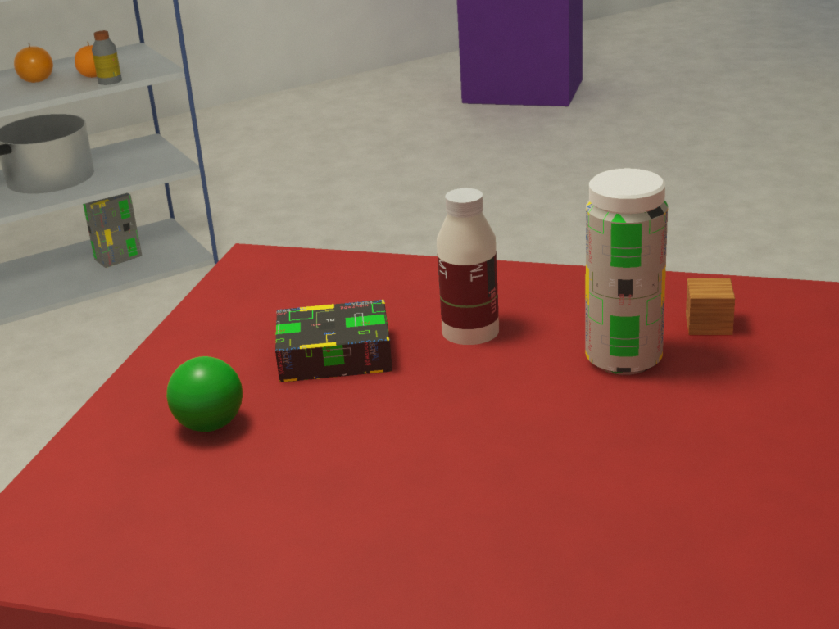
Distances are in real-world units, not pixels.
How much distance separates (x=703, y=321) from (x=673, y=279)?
10.5 cm

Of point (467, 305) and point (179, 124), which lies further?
point (179, 124)

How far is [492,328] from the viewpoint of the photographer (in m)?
1.023

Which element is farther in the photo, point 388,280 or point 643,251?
point 388,280

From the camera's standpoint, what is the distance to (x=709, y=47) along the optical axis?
4.140 metres

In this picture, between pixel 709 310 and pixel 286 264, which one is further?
pixel 286 264

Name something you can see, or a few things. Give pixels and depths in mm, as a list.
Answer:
- block (709, 306): 996 mm
- ball (204, 394): 895 mm

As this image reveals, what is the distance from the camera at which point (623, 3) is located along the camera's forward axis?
4.585m

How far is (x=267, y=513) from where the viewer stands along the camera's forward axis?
835mm

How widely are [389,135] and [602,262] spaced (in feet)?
8.859

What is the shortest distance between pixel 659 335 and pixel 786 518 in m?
0.205

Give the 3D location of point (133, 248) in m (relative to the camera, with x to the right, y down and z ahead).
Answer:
(-0.673, -0.155, 2.877)

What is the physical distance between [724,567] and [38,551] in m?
0.446

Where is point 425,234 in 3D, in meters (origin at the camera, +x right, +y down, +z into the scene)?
(0.015, -0.192, 2.936)

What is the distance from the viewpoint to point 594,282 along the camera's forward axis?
3.065 feet

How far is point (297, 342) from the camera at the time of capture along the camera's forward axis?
98.0cm

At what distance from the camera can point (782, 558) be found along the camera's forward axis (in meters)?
0.760

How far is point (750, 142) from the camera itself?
3.334 meters
